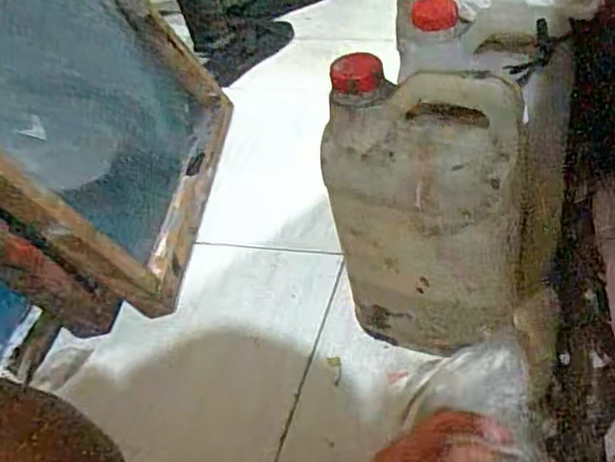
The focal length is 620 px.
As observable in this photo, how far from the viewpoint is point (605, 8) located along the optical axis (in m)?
0.52

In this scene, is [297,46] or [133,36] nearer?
[133,36]

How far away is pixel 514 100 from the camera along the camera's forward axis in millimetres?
479

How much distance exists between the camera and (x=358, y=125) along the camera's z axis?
1.779ft

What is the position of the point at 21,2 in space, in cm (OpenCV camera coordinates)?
(-36.3, -29.9, 87.4)

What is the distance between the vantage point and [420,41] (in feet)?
1.94

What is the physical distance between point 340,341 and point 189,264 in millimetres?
257

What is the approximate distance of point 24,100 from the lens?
0.80 meters

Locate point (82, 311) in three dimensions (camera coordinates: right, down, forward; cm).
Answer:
(-25.5, 9.2, 80.0)

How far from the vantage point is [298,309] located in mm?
776

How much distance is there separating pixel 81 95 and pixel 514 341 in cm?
63.5

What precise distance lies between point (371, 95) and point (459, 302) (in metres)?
0.22

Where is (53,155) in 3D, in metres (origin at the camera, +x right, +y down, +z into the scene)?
(-0.296, -0.093, 0.811)

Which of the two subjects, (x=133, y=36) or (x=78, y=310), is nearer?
(x=78, y=310)

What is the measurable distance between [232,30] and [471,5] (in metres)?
0.91

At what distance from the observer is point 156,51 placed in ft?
3.47

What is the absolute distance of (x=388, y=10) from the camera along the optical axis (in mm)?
1323

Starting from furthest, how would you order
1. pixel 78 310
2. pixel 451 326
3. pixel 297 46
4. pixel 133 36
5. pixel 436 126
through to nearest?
pixel 297 46, pixel 133 36, pixel 78 310, pixel 451 326, pixel 436 126

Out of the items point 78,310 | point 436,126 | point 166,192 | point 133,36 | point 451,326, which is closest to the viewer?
point 436,126

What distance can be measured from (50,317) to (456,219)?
1.677 feet

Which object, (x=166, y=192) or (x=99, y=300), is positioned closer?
(x=99, y=300)

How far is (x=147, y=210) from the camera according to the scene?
2.879ft

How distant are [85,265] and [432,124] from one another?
1.494 ft
